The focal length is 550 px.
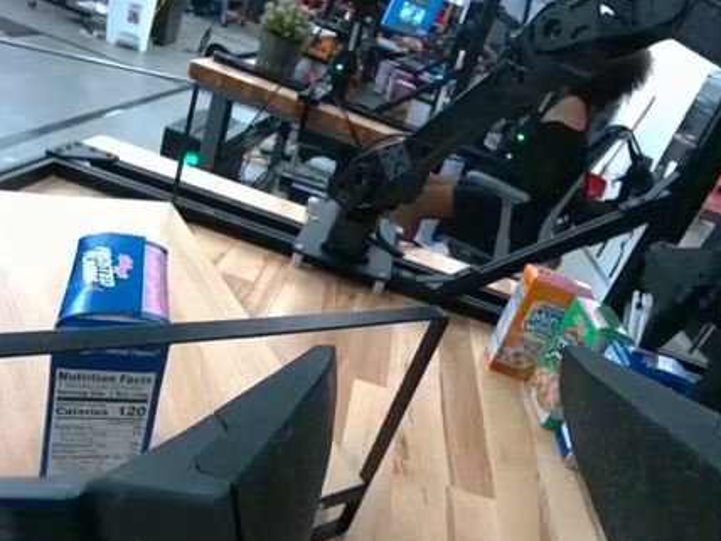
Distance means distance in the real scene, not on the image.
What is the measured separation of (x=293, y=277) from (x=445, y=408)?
25.1 cm

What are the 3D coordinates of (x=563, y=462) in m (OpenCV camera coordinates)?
(0.196, 0.185, 0.508)

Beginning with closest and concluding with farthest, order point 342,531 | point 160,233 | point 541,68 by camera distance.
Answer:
point 342,531 < point 541,68 < point 160,233

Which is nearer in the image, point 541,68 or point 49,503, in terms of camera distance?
point 49,503

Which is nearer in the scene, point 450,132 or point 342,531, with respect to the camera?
point 342,531

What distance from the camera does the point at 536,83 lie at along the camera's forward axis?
50.5 cm

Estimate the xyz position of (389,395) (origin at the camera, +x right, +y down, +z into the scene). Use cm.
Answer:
(2.9, 11.9, 52.0)

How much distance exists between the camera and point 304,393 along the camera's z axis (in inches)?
3.23

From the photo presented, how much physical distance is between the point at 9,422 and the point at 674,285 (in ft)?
1.479

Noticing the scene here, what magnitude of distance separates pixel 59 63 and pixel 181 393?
15.285 feet

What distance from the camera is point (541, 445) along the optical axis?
52.0cm

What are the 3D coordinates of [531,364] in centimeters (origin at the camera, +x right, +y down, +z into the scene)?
(19.6, 10.8, 60.8)

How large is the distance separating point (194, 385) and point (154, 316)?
0.548ft

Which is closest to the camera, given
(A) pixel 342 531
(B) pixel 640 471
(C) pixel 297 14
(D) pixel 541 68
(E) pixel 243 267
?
(B) pixel 640 471

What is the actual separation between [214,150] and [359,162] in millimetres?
1307

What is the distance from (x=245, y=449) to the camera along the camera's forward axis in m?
0.066

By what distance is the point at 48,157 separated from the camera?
0.696 metres

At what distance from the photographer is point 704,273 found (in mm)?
395

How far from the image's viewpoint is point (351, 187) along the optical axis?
680 mm

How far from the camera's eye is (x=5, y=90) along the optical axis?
3398mm

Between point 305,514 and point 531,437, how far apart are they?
0.496m

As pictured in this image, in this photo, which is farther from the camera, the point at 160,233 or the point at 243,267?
the point at 243,267

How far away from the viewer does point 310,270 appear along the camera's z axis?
0.699 meters
